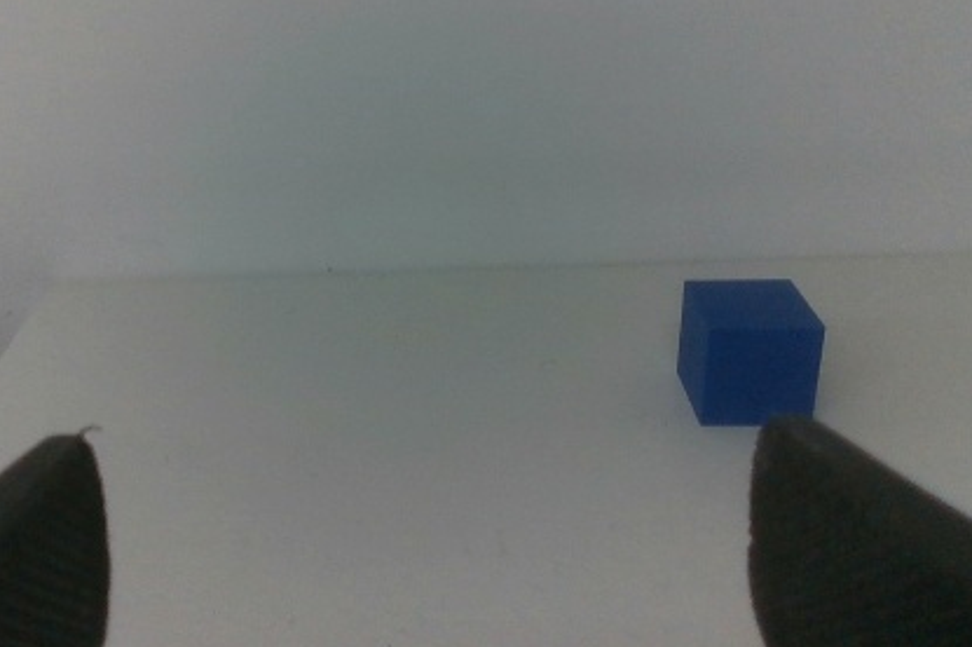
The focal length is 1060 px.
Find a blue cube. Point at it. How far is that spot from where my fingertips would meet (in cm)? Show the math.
Where the fingertips would meet: at (428, 507), depth ≈ 11.9 cm
Blue cube: at (750, 324), depth ≈ 46.1 cm
Forward = object depth - fingertip depth = 46.1 - 11.9 = 34.2 cm
Right of the fingertips ≈ 15.1 cm
Down from the fingertips ≈ 1.0 cm
Total distance = √(forward² + right² + down²) = √(34.2² + 15.1² + 1.0²) = 37.4 cm
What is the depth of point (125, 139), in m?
0.62
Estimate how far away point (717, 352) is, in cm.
46.4
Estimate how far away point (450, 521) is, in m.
0.43
